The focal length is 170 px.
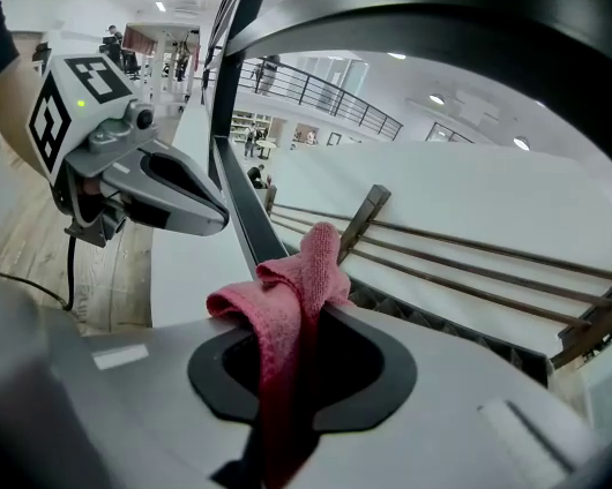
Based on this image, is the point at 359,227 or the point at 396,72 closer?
the point at 359,227

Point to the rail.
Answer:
(244, 220)

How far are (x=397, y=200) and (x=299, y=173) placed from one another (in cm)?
150.9

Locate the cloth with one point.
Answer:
(289,313)

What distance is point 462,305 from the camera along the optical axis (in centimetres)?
94.0

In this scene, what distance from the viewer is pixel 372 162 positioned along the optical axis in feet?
4.564

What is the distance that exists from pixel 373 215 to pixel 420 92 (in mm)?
6099

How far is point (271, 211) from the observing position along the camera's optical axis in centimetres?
319.8

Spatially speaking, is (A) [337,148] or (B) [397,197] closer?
(B) [397,197]

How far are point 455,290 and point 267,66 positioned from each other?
495.0 centimetres

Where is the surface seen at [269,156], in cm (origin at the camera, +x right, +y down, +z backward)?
(-159.4, -376.5, -678.6)

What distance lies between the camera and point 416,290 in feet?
4.018

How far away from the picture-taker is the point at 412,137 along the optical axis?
5154mm

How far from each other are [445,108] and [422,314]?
6.160 metres

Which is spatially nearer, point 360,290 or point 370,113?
point 360,290

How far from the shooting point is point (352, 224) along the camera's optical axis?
1.588 m

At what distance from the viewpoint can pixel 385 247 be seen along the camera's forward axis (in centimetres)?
141.3

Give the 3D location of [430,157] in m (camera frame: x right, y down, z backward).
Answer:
(0.901, -0.603, -0.987)

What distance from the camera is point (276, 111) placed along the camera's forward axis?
3.192m
